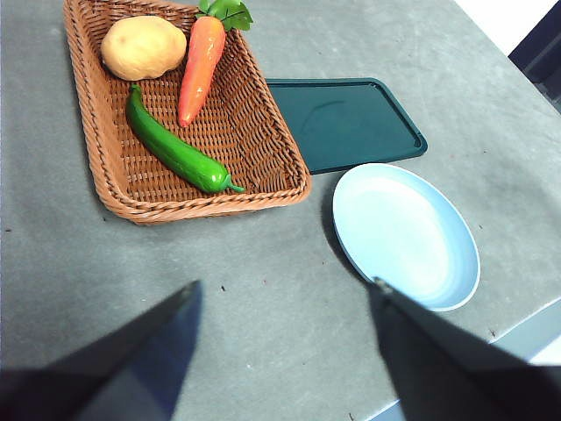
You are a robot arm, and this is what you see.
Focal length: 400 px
- L/R of the pepper at pixel 195,167 w.r.t. gripper: Left
- Image vertical correction to aim the gripper at the carrot at pixel 226,15: Up
- lateral and vertical TCP move to the wicker basket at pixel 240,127: Left 5.4 centimeters and up 0.1 centimeters
- the blue plate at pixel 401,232 fingertip range: 39.1 centimeters
- TCP to the carrot at pixel 226,15 along tool axis: 40.3 centimeters
- the carrot at pixel 226,15 L/R of the fingertips: Left
